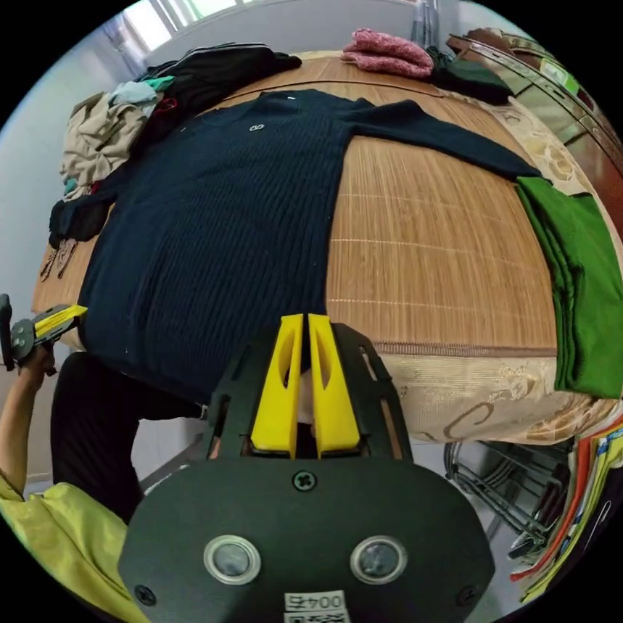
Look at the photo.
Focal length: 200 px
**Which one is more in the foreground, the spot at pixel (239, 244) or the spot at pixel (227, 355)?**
spot at pixel (227, 355)

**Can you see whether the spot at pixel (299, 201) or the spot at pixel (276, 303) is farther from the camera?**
spot at pixel (299, 201)

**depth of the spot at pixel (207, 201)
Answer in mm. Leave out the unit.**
338

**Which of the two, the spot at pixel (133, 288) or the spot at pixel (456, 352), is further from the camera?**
spot at pixel (133, 288)

